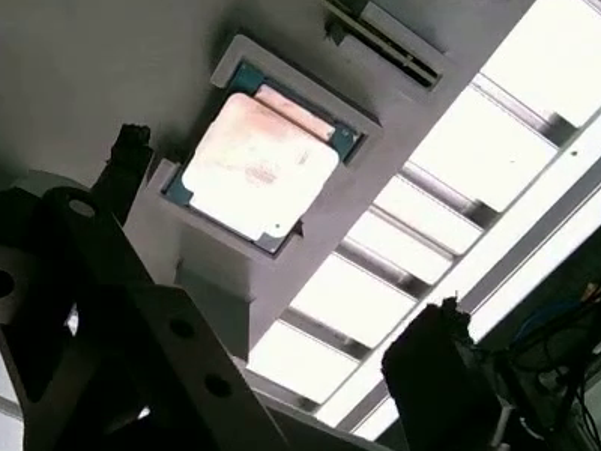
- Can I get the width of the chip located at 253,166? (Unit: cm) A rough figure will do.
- 4 cm
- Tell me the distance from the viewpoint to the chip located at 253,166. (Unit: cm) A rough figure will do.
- 20 cm
